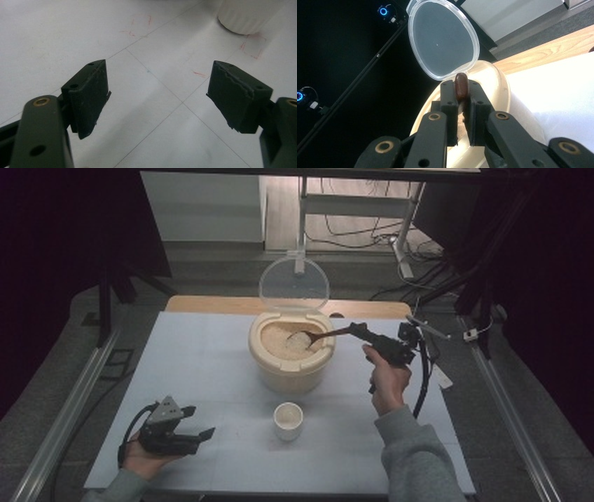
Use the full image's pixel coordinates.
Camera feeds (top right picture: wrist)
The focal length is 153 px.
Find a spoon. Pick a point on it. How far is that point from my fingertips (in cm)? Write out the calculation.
Where the fingertips would meet: pixel (457, 92), depth ≈ 11.2 cm
Spoon: pixel (461, 85), depth ≈ 9.2 cm
Ahead = object depth − fingertip depth = 9.2 − 11.2 = -2.0 cm
Right of the fingertips ≈ 0.1 cm
Down from the fingertips ≈ -0.5 cm
Straight-line distance = √(ahead² + right² + down²) = √((-2.0)² + 0.1² + (-0.5)²) = 2.1 cm
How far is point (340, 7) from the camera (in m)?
1.17
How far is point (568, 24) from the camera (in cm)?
137.9
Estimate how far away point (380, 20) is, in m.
1.33
